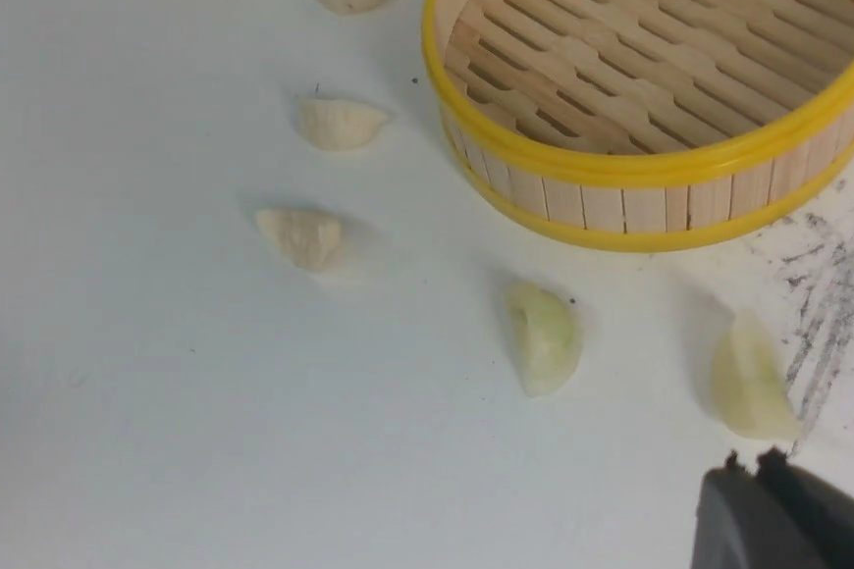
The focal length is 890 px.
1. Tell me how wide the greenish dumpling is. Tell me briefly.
Somewhere near 3.0cm.
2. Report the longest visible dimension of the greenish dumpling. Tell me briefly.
Looks like 4.7cm.
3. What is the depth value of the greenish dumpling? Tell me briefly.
Looks like 36.5cm.
